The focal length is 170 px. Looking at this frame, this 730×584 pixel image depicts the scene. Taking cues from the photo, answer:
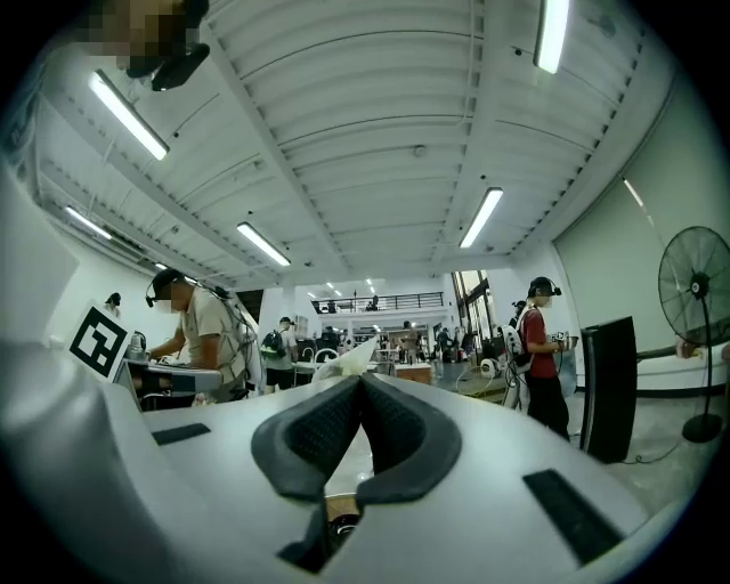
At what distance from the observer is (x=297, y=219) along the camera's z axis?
231.2cm

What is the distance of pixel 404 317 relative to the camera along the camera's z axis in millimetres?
4995

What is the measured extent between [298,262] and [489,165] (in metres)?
3.60

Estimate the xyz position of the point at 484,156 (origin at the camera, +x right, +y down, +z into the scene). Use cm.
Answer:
(128.7, -139.5, 132.8)

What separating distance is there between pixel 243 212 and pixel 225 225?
0.53m

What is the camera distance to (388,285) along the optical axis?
524.2 centimetres

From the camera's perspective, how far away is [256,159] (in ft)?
4.43

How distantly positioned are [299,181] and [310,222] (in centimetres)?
57.2

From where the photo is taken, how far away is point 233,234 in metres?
2.47

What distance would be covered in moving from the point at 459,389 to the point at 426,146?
3.60 metres

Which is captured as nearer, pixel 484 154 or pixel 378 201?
pixel 484 154

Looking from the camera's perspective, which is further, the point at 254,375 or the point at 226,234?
the point at 226,234

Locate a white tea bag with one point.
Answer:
(348, 358)

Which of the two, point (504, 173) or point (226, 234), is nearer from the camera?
point (504, 173)

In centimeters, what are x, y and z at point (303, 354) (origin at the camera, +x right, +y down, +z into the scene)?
(-122.4, 137.5, 335.2)

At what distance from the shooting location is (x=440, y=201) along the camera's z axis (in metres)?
2.04

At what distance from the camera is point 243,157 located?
1.30 meters

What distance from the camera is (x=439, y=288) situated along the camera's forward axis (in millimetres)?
5043
